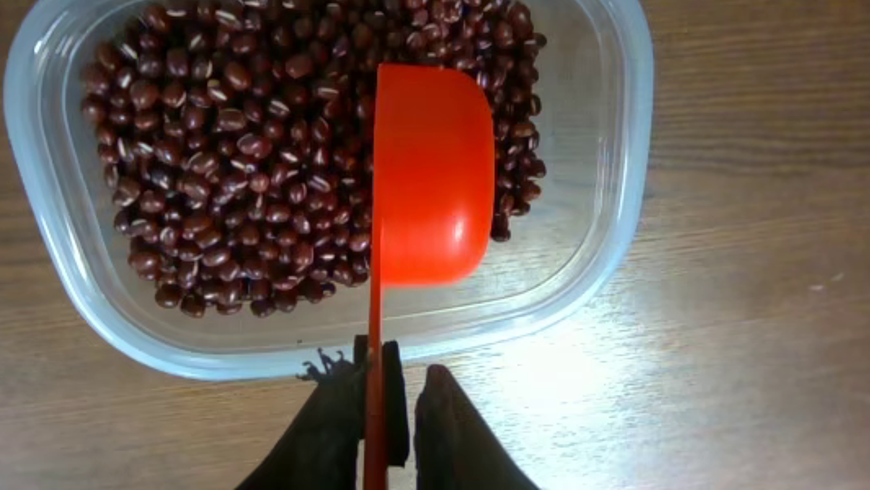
Measured from the fingertips, the orange scoop is 6.4 cm away.
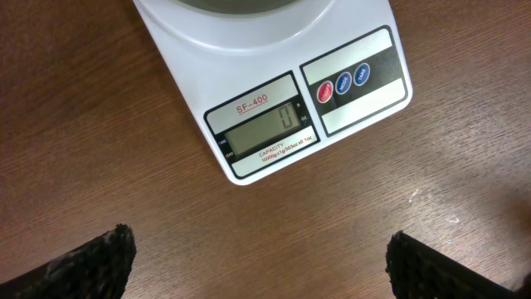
Measured from the fingertips, the red button @ (x=325, y=91) is 12.7 cm away.
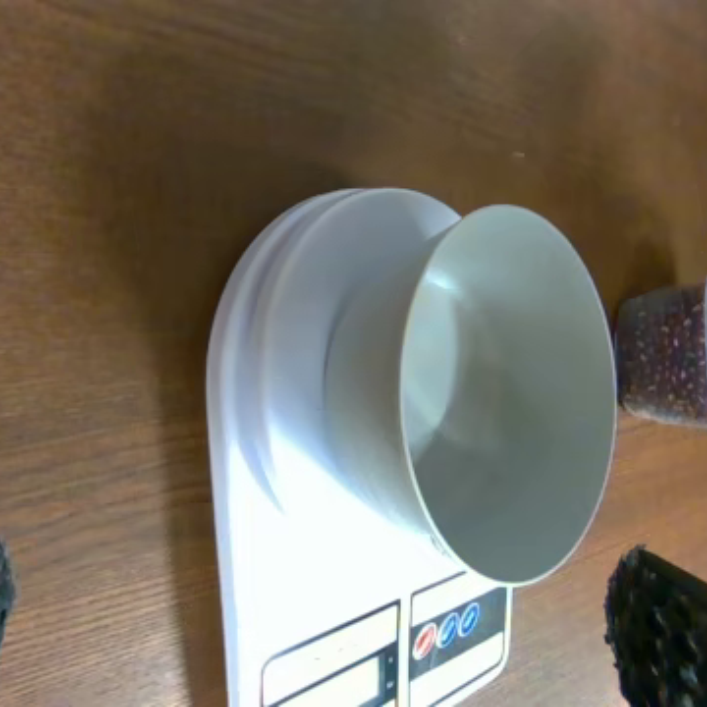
Measured from the fingertips, the scale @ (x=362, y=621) is 16.0 cm away.
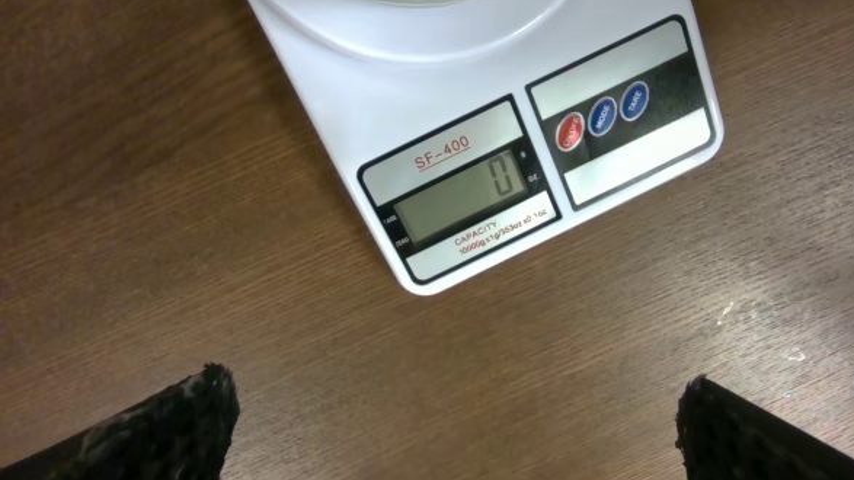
Measured from the fingertips, the small display @ (x=486, y=184) is 11.0 cm away.
